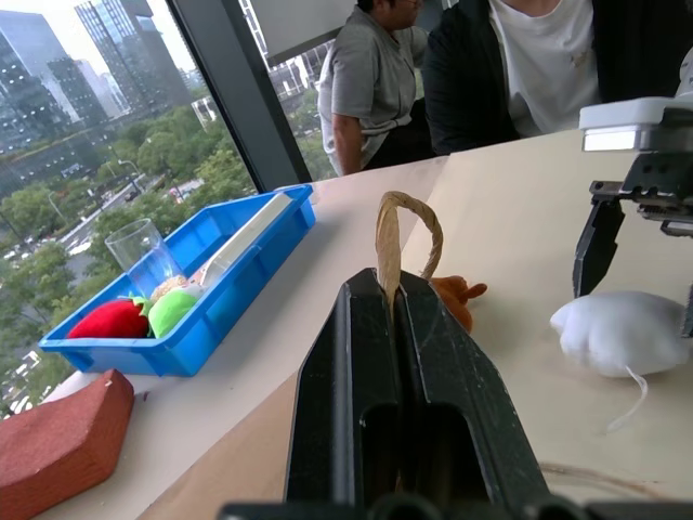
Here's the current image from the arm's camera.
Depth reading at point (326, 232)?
59.7 cm
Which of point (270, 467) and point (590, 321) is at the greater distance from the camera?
point (270, 467)
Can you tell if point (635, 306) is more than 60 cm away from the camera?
no
